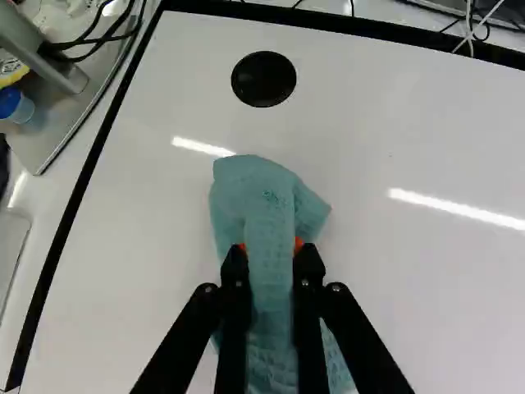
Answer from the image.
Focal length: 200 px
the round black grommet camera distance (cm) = 27
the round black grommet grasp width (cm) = 9
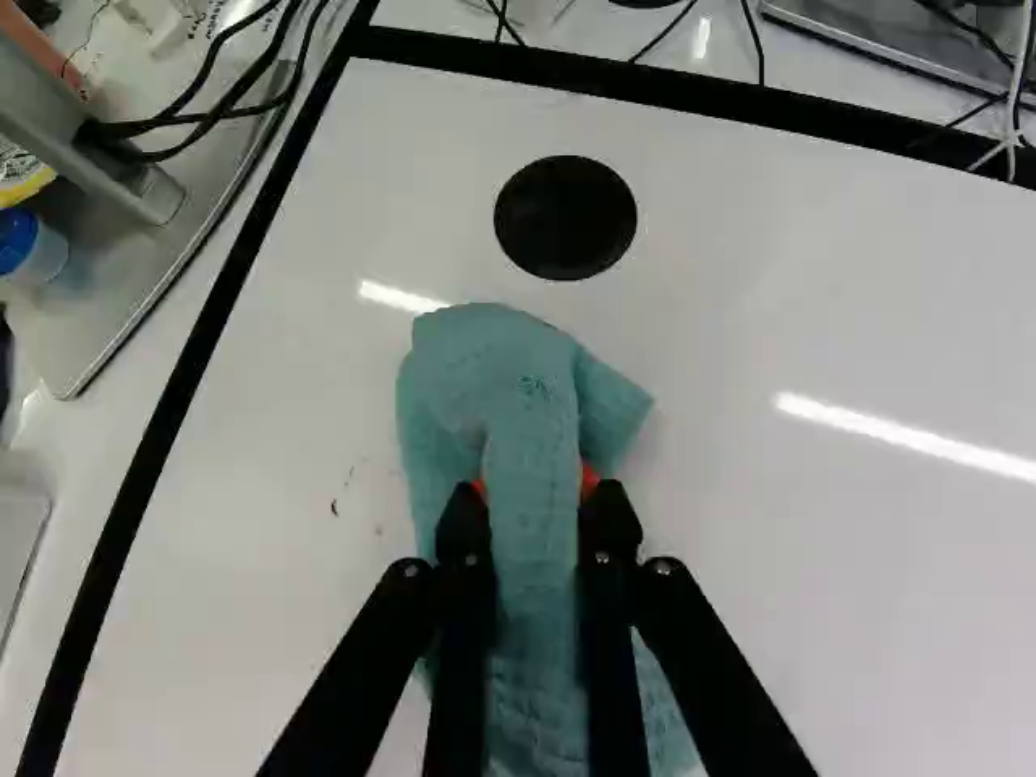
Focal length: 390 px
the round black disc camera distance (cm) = 24
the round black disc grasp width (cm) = 9
